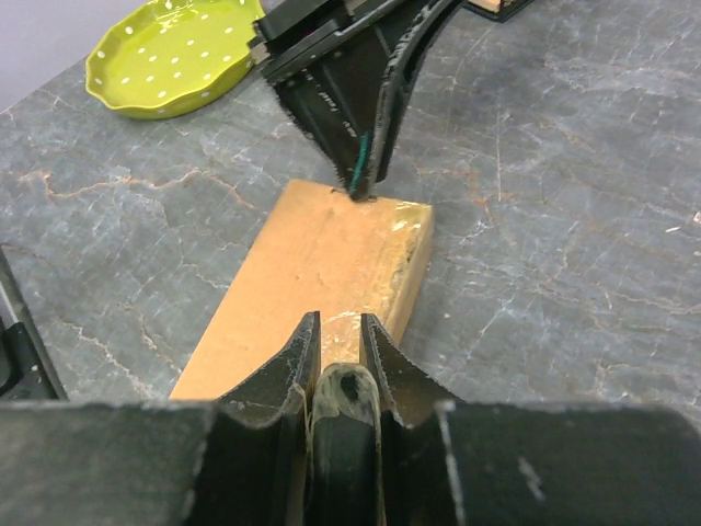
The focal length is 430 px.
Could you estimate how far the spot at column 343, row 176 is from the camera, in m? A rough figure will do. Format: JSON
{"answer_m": 0.24}
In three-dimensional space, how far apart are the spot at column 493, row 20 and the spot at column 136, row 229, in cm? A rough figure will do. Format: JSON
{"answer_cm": 36}
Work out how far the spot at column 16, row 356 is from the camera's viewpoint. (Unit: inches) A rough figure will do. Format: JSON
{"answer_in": 12}
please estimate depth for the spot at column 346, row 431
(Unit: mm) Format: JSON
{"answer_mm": 86}
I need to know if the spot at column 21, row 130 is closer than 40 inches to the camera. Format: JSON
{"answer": true}
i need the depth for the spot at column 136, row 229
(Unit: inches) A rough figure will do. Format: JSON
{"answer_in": 14}
